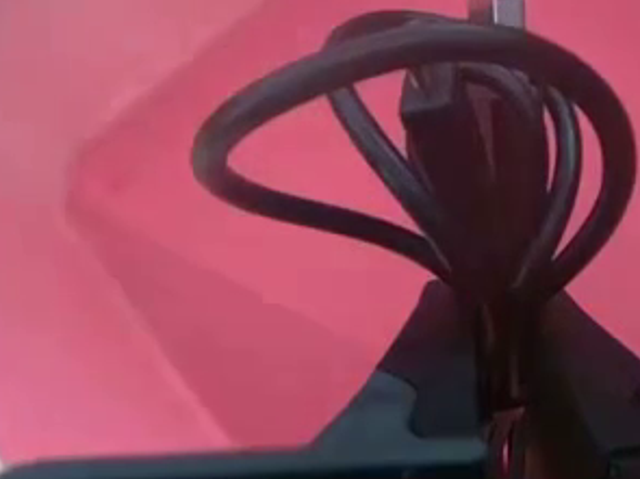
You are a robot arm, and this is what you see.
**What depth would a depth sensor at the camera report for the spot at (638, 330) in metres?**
0.177

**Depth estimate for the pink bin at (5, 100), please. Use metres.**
0.235

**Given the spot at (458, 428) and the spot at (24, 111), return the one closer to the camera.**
spot at (458, 428)

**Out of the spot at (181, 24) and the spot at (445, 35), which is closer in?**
spot at (445, 35)

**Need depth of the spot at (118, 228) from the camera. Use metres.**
0.218

